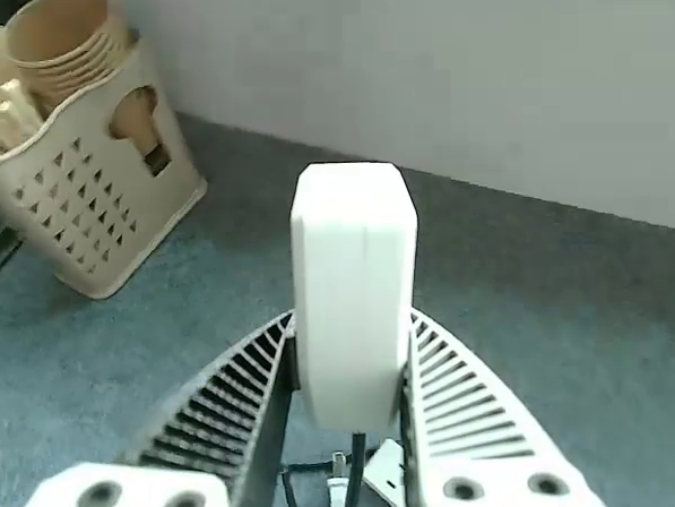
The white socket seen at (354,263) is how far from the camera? 9.9 centimetres.
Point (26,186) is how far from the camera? 34.0 centimetres.
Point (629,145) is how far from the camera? 37.4 centimetres.
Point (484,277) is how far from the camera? 40.0 centimetres.
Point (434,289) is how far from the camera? 39.8 centimetres.
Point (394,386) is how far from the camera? 11.2 centimetres.
